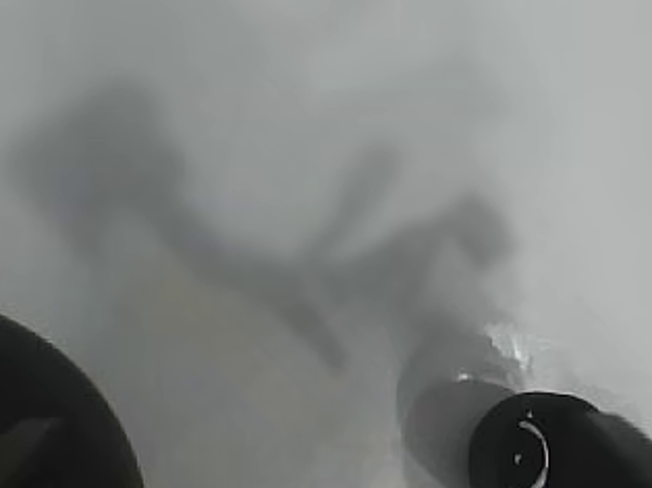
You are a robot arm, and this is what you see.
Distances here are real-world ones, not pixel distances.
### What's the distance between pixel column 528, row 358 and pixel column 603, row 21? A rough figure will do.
Approx. 0.13 m

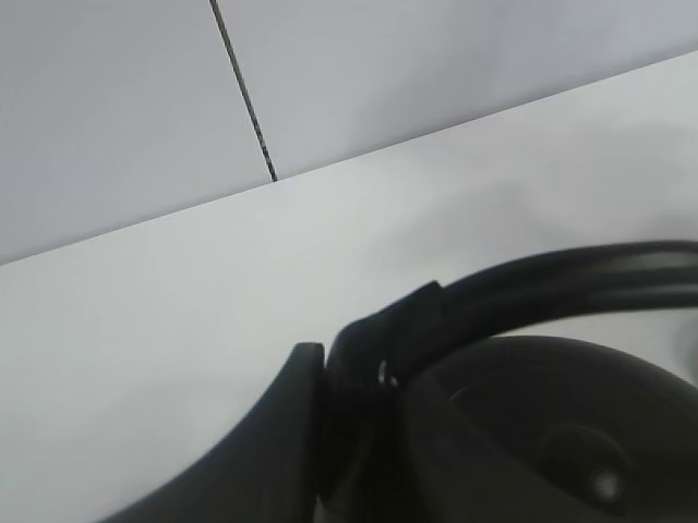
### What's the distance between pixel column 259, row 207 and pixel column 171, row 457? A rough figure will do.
Approx. 0.20 m

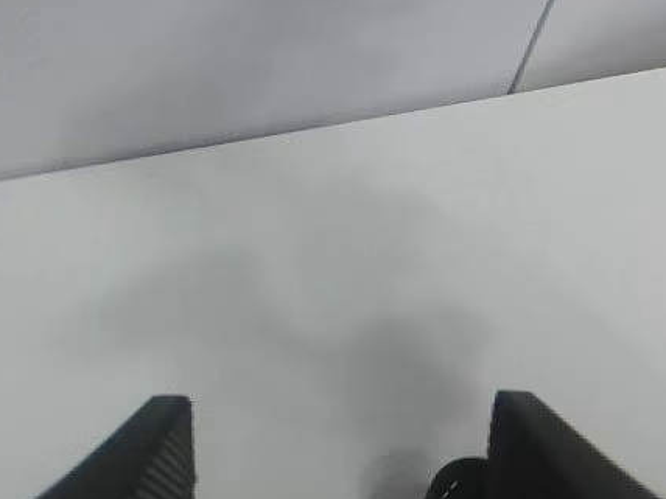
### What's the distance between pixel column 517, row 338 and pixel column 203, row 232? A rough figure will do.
Approx. 0.19 m

